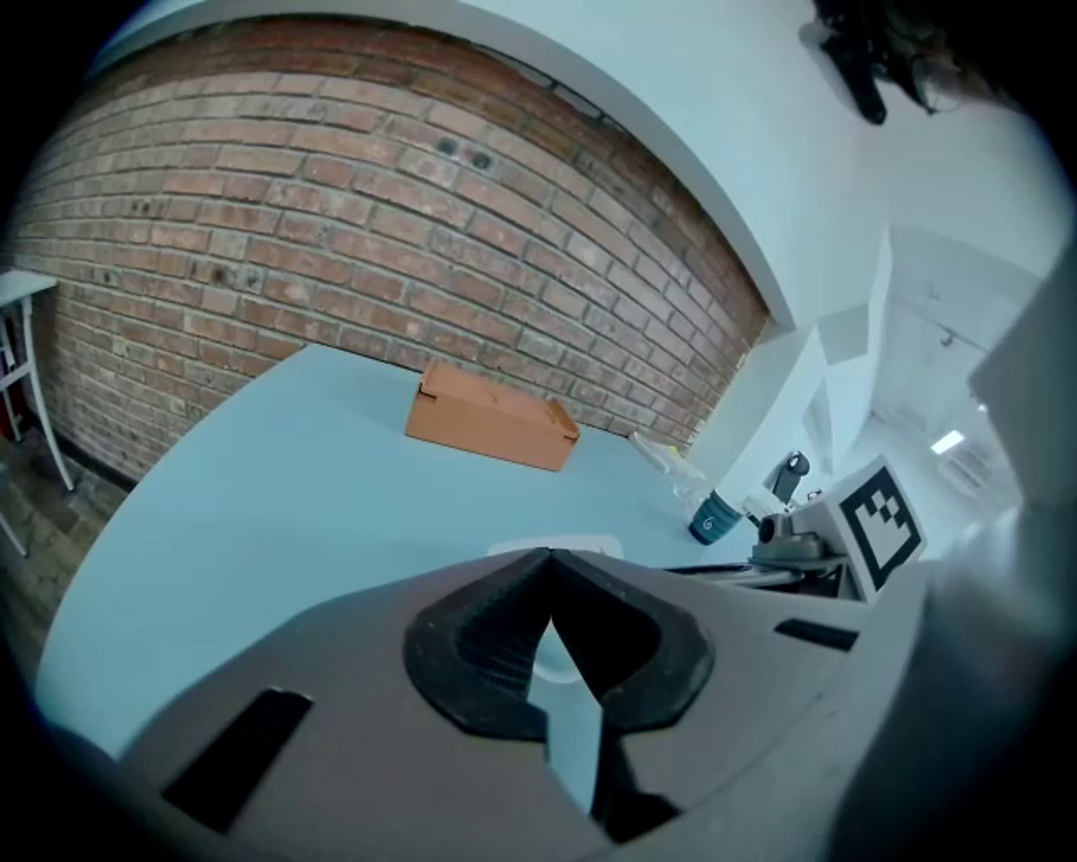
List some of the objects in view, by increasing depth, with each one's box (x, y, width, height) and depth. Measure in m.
- brown cardboard box: [406, 362, 173, 109]; 0.303 m
- dark teal cup: [688, 492, 52, 53]; 0.384 m

